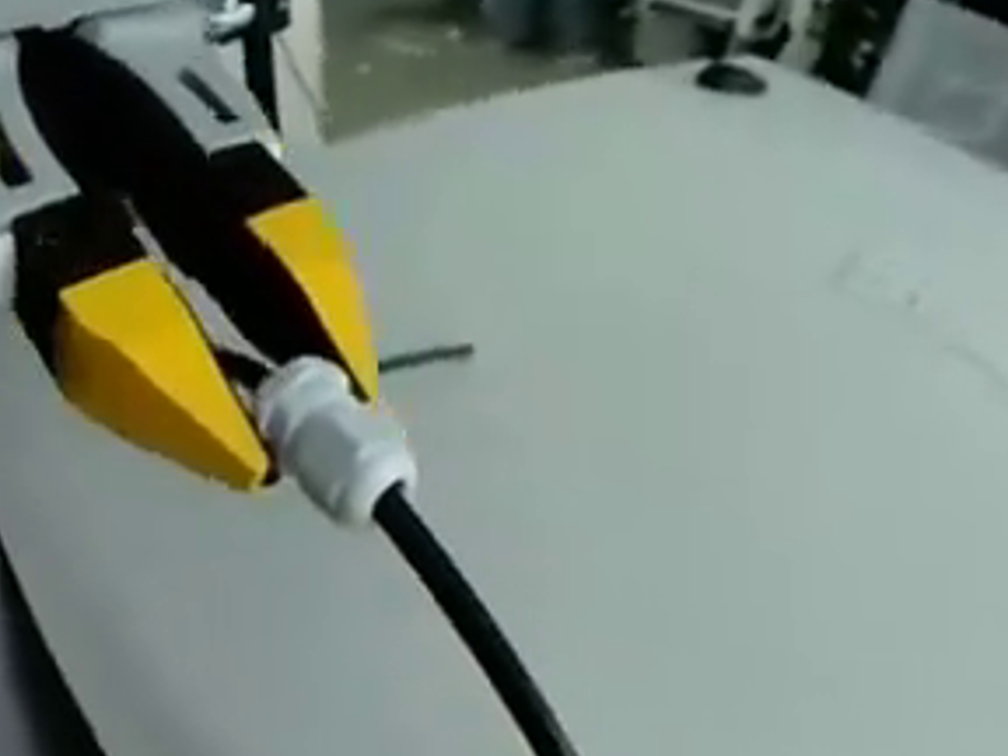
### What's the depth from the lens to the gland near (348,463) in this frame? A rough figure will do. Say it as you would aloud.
Eleven centimetres.

